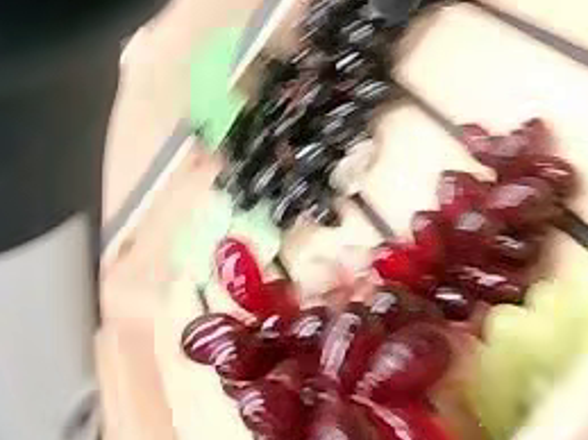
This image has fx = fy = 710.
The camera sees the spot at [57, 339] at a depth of 3.1 inches.
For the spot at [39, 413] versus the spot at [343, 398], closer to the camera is the spot at [39, 413].
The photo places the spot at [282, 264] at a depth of 15.3 inches.
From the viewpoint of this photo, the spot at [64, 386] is 3.2 inches away.
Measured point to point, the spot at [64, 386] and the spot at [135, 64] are 15.2 inches apart.
